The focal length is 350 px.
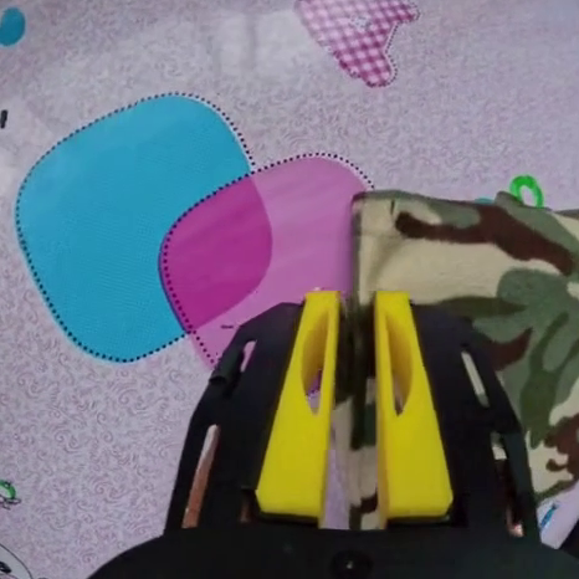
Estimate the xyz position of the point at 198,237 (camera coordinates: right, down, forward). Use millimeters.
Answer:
(-51, -28, 190)

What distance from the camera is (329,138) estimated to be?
204 millimetres

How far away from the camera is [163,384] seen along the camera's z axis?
190 mm

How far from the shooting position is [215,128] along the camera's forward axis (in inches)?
7.41

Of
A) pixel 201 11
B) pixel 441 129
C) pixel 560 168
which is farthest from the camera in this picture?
pixel 560 168

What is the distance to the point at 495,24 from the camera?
23.4 centimetres

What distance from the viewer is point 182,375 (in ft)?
0.629

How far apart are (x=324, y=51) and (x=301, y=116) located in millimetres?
53

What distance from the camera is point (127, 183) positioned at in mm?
180

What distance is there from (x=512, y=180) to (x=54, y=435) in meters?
0.376

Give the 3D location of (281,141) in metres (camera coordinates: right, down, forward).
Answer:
(-0.006, -0.087, 0.197)

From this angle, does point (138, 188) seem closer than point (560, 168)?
Yes

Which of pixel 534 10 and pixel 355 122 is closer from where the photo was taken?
pixel 355 122

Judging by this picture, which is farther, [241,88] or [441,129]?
[441,129]

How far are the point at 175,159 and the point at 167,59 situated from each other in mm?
65

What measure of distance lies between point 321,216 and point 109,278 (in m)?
0.125

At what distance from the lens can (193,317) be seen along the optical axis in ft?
0.630

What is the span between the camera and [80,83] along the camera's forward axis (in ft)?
0.550

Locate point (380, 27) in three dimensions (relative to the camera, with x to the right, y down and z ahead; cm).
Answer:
(6.0, -19.1, 20.8)

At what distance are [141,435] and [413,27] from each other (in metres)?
0.338

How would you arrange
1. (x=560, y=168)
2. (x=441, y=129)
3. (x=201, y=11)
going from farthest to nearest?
(x=560, y=168) → (x=441, y=129) → (x=201, y=11)

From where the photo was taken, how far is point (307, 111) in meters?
0.199

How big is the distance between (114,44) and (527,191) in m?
0.325
